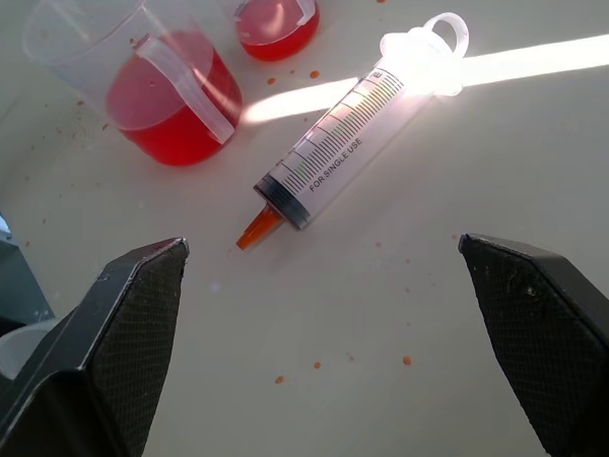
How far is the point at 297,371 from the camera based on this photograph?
20.7cm

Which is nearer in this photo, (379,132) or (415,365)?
(415,365)

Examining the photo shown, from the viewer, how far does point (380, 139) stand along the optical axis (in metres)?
0.240

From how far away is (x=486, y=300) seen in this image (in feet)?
0.301

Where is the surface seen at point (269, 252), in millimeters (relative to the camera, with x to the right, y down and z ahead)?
(-22, 15, 247)

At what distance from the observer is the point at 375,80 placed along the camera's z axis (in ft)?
0.780

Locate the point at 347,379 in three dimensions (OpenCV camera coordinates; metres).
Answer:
(0.021, 0.073, 0.195)

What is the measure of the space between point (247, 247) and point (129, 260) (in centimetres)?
15.8

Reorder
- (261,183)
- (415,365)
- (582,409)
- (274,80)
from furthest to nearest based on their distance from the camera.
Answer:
(274,80)
(261,183)
(415,365)
(582,409)

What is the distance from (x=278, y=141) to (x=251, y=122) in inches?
1.27

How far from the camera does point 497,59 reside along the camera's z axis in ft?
0.837

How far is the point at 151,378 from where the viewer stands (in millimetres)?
73

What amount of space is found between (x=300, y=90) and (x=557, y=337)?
263mm

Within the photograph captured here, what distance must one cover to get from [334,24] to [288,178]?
0.163m

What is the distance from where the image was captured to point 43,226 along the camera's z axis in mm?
325

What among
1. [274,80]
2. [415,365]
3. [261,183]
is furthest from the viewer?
[274,80]

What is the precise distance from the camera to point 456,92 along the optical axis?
0.253m

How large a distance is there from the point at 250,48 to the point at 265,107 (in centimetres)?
5.1

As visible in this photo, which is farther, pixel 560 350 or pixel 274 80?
pixel 274 80

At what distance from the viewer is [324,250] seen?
236 mm

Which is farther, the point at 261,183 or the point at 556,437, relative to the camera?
the point at 261,183

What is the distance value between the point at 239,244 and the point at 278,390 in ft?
0.274

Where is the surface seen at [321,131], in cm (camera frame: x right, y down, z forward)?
(1.0, -5.7, 23.4)
